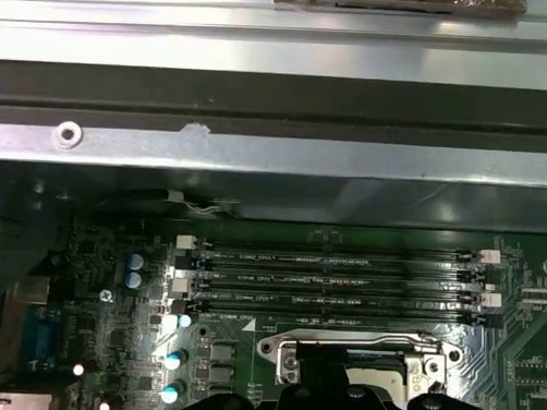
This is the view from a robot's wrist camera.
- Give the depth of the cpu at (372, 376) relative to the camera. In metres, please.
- About 0.209 metres.
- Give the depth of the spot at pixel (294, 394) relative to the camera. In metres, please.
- About 0.115 metres.
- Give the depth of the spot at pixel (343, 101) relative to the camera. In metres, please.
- About 0.079 metres.
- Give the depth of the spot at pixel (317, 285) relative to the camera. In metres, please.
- About 0.223 metres.
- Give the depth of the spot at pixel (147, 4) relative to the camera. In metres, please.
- About 0.268 metres.
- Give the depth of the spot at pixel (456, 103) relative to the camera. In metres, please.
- About 0.079 metres.
